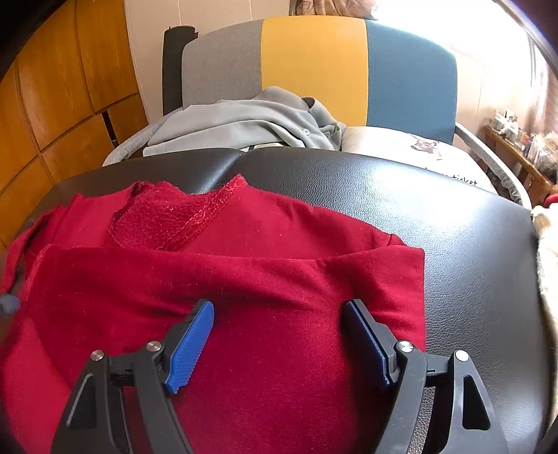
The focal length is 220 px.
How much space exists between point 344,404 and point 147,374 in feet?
0.283

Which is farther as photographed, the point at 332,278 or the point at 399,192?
the point at 399,192

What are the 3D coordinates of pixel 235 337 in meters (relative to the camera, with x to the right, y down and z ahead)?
(-0.023, 0.050, 0.107)

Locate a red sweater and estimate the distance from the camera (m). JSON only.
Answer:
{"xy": [244, 279], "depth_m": 0.119}

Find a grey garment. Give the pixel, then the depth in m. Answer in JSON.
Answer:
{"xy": [244, 122], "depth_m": 0.522}

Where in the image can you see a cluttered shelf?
[516,140]

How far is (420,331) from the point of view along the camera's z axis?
3.78 inches

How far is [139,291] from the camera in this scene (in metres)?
0.117

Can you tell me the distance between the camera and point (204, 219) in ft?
0.552

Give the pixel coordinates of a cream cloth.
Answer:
(548, 244)

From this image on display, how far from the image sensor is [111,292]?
11.5 cm

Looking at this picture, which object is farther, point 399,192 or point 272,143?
point 272,143

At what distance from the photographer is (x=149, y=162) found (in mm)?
330

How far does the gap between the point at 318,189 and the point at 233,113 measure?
0.489 meters

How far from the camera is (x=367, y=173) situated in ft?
0.792

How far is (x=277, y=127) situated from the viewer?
20.43 inches

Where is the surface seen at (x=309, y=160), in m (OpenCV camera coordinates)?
(0.041, -0.111, 0.268)

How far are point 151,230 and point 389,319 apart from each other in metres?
0.194

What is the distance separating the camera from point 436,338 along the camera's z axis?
11.0 cm

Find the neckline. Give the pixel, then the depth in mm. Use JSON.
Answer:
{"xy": [195, 217], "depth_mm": 168}

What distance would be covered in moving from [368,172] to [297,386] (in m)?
0.246

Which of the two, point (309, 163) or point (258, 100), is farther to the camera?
point (258, 100)
